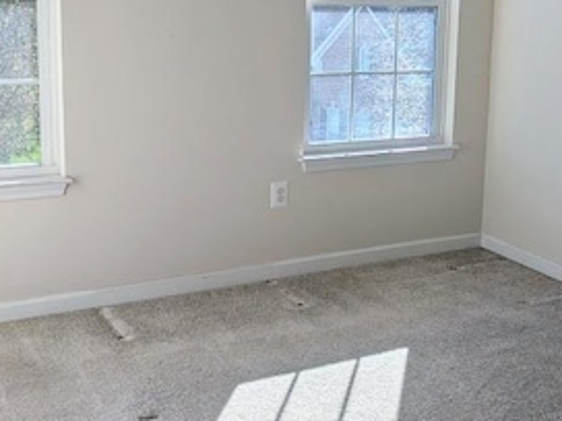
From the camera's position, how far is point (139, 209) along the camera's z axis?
3.92 metres

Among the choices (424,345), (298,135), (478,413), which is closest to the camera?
(478,413)

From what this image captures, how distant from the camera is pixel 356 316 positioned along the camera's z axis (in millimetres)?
3810

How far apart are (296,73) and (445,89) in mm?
869

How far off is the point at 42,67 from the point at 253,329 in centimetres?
134

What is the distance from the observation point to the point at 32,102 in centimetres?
369

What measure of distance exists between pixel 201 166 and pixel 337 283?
84cm

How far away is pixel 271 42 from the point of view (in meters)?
3.99

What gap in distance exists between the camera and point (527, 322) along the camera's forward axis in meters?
3.71

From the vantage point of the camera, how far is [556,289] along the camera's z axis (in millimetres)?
4082

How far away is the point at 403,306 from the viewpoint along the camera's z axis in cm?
392

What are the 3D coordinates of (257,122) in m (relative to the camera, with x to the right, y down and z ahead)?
(-0.10, -0.40, 4.05)

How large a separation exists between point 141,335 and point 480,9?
2.28m

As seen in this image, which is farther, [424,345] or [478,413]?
[424,345]

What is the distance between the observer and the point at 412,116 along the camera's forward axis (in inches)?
176

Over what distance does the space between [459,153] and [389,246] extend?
0.60 metres

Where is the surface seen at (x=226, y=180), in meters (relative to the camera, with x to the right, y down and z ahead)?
(-0.24, -0.14, 4.06)

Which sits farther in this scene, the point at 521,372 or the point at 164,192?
the point at 164,192

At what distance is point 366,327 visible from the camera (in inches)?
146

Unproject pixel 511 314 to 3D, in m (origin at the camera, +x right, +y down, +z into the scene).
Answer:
(0.99, 0.45, 3.80)

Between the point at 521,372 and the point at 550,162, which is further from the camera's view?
the point at 550,162

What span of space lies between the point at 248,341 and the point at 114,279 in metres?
0.72

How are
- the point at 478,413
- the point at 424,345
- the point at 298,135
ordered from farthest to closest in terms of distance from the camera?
the point at 298,135, the point at 424,345, the point at 478,413
